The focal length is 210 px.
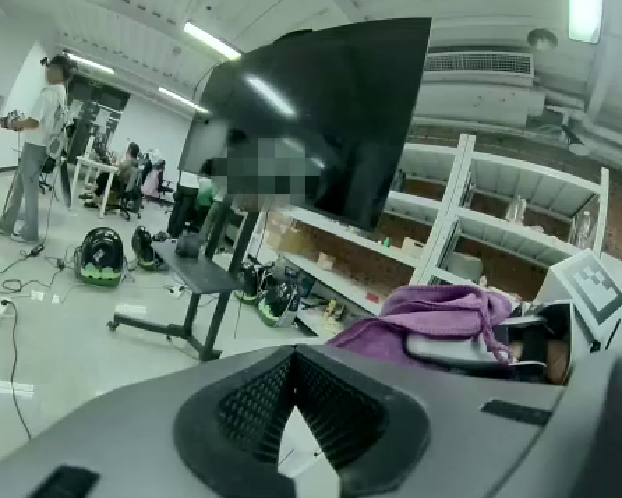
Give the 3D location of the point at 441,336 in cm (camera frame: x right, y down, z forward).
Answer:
(9.7, 6.5, 14.0)

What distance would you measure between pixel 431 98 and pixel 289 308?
98.36 inches

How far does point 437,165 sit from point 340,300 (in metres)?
1.690

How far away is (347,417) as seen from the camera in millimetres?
71

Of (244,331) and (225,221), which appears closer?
(225,221)

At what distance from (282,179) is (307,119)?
0.221 m

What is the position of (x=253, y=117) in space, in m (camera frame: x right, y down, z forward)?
(-0.235, -0.555, 0.779)

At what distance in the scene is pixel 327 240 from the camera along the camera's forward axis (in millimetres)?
2740

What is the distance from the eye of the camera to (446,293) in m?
0.163

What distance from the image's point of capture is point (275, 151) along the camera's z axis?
70.2 cm

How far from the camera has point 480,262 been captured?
1.479m

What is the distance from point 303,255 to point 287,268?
42.7 cm

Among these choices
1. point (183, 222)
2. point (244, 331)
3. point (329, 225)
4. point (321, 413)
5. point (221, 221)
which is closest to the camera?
point (321, 413)

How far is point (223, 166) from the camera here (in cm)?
86.4

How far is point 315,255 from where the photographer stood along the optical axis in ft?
9.245

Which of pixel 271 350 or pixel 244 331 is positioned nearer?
pixel 271 350

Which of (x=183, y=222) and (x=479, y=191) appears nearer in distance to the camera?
(x=479, y=191)

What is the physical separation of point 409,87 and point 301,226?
2574 mm

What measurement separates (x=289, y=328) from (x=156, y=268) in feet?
4.746

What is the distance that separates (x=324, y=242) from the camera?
277.5 cm

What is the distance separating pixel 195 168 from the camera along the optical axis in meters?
1.006

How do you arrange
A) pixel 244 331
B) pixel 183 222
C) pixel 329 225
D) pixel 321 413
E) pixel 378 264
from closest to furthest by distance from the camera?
pixel 321 413 → pixel 244 331 → pixel 329 225 → pixel 378 264 → pixel 183 222

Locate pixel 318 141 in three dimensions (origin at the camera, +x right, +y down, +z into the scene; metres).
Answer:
(0.028, -0.333, 0.612)
